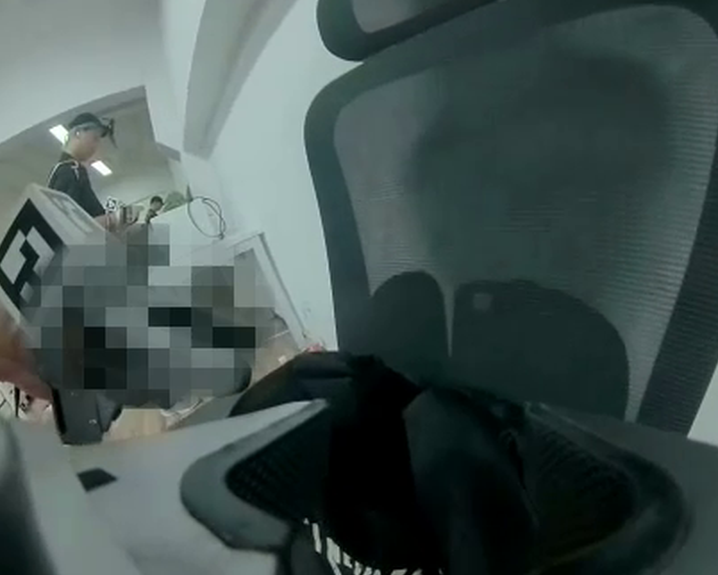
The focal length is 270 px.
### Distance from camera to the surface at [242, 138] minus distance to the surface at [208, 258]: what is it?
Approx. -8.5 in.

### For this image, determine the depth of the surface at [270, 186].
Approx. 38.2 in.

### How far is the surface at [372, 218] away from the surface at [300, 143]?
Approx. 17.8 in.

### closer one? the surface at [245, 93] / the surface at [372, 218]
The surface at [372, 218].

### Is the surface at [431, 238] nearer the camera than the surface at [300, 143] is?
Yes.

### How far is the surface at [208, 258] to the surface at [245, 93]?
Approx. 29.0 in.

